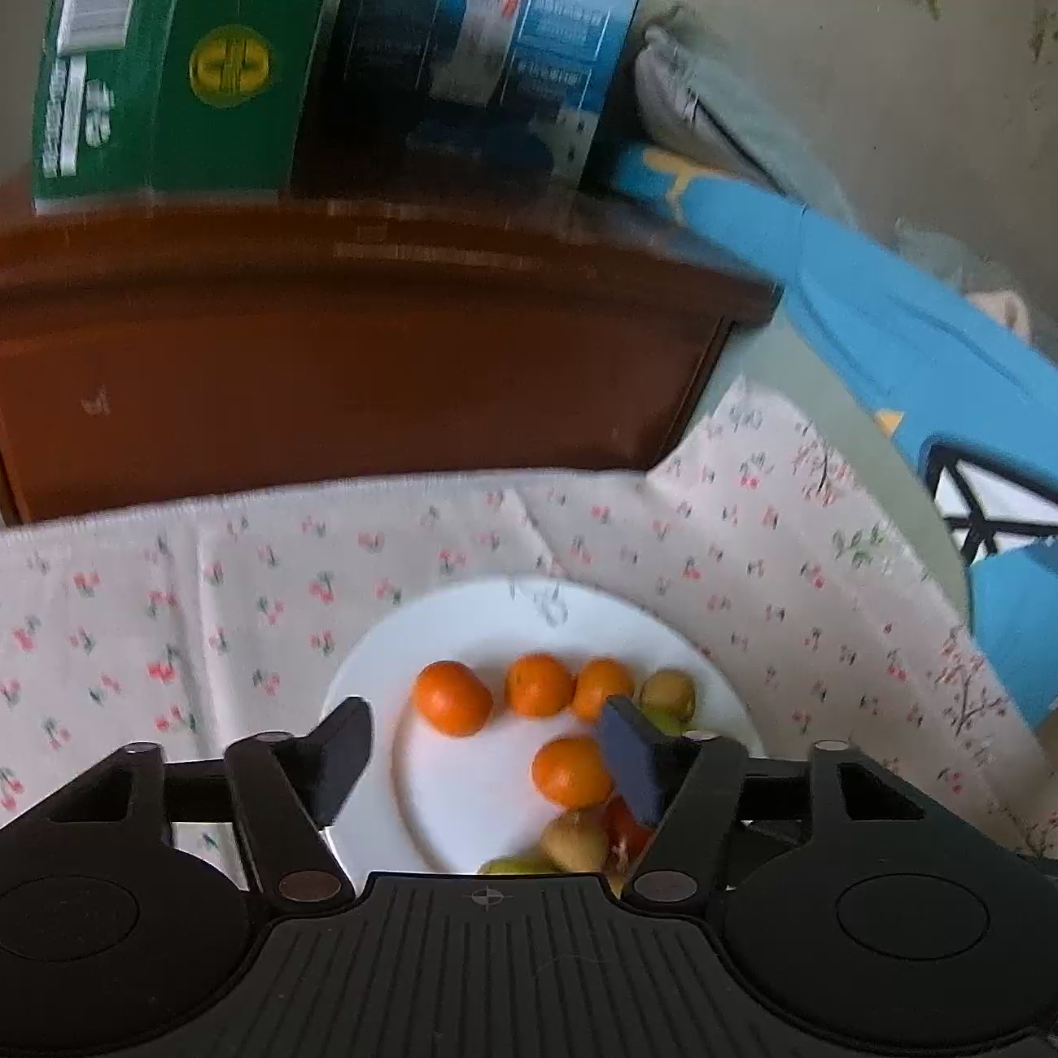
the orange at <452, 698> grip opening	3.2 centimetres.
